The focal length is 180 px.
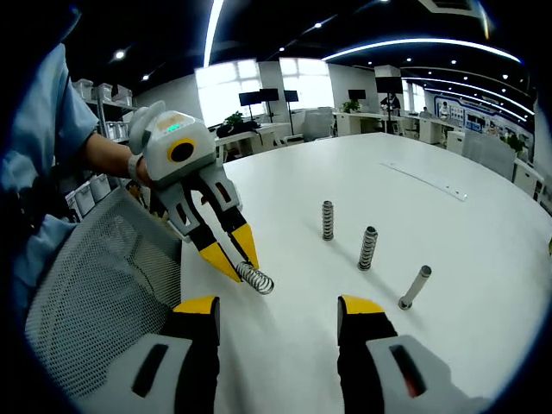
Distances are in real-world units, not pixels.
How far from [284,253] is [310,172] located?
314 mm

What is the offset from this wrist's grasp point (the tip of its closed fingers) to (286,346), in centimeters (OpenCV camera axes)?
(0.3, 6.5, 1.6)

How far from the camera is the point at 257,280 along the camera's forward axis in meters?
0.15

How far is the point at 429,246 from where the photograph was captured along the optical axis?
20.3cm

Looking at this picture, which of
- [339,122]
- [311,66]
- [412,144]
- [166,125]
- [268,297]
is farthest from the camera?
[311,66]

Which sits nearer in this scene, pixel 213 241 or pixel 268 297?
pixel 213 241

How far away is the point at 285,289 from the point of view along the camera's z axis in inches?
7.93

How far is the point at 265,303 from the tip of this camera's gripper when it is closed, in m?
0.08

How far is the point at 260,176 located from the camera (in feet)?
1.74

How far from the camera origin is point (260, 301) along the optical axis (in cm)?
19.1

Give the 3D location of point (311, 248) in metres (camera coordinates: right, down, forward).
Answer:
(0.046, 0.049, 0.252)

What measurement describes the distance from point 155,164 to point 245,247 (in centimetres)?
12.0

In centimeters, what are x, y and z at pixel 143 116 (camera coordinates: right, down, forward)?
(-13.1, -9.5, 12.1)

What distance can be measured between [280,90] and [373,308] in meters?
5.12

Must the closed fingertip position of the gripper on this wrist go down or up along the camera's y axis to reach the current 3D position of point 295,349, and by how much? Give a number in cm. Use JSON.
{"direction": "down", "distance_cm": 6.6}

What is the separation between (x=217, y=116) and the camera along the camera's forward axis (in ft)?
12.67

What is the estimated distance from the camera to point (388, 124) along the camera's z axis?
113.44 inches

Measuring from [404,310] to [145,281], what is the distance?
0.36 meters

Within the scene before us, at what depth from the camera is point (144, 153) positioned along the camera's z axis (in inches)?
5.21

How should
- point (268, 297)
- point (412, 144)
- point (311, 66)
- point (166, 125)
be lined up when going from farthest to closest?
point (311, 66), point (412, 144), point (268, 297), point (166, 125)

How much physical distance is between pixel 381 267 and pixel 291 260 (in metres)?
0.12

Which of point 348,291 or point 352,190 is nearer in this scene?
point 348,291

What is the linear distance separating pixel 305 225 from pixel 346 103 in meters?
4.37

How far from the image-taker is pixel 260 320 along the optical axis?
0.17 m

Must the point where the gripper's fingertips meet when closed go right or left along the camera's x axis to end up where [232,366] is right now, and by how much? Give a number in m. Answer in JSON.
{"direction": "left", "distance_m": 0.049}

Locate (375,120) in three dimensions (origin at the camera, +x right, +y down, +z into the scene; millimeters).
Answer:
(2118, -2068, 3239)

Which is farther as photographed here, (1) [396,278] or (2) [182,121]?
(1) [396,278]
